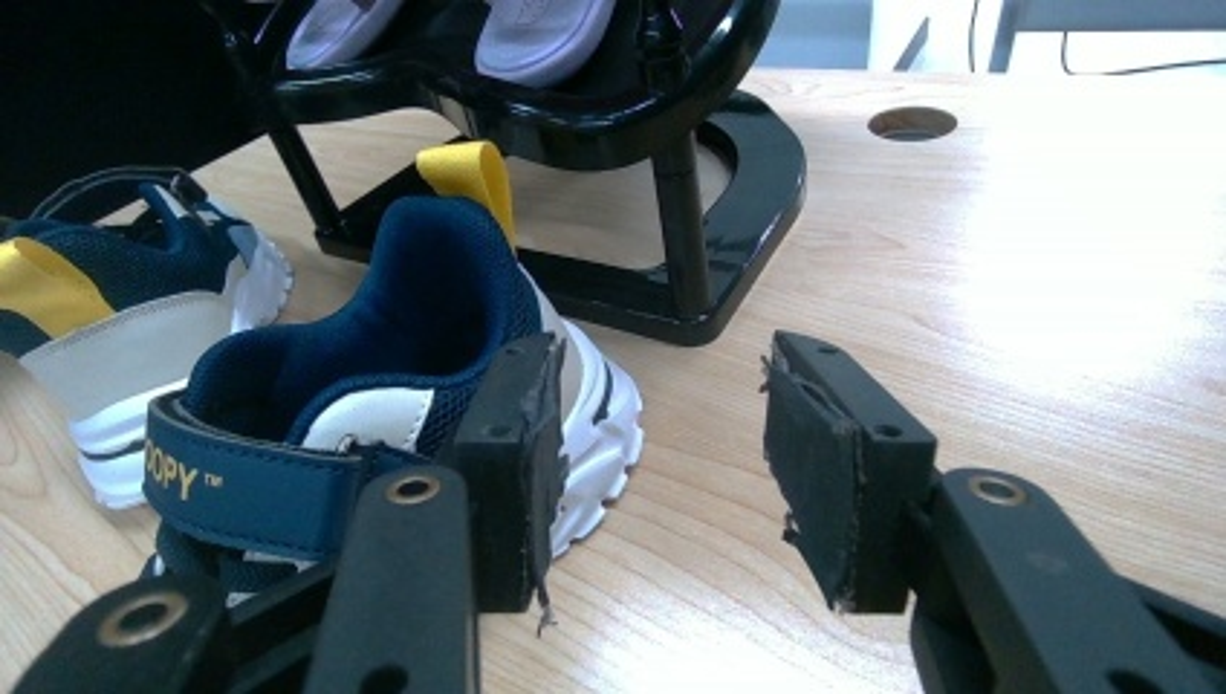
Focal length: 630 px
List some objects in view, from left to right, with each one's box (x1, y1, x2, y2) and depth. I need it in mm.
- navy blue shoe: [0, 171, 292, 509], 222 mm
- navy blue shoe: [145, 197, 642, 593], 121 mm
- black shoe rack: [200, 0, 807, 347], 202 mm
- white shoe: [474, 0, 616, 87], 228 mm

